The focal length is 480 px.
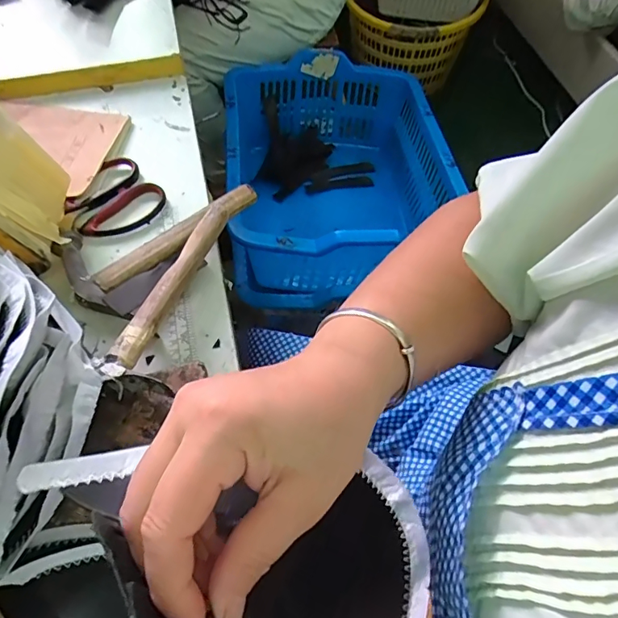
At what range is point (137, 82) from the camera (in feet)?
1.979

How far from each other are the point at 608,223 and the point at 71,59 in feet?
2.109

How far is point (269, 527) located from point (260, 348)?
38.2 centimetres

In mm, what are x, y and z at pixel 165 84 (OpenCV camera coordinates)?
(-181, -283, 602)

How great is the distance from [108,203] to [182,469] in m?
0.420

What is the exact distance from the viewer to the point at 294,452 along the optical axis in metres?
0.179

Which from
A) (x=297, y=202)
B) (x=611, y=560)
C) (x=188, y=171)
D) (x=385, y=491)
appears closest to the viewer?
(x=611, y=560)

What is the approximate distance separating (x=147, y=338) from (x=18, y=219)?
0.506 ft

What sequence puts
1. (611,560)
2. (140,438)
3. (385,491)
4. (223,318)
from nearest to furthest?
(611,560) < (385,491) < (140,438) < (223,318)

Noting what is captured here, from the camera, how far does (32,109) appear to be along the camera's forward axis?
56.2 cm

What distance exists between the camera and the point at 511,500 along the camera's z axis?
21.7 cm

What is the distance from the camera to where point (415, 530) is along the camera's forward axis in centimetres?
30.4

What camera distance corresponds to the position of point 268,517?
185 mm

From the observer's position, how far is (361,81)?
3.330ft

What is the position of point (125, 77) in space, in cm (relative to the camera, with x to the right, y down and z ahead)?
(-23.0, -29.1, 60.0)

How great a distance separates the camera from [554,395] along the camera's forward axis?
0.222 m

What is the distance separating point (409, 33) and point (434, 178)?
2.553 ft

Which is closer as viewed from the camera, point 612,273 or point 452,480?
point 612,273

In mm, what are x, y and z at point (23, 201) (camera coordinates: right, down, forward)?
(-252, -95, 422)

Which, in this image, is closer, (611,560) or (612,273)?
(611,560)

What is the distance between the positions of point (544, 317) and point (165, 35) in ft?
1.911

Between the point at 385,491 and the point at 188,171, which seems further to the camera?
the point at 188,171

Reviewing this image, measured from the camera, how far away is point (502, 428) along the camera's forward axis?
9.43 inches
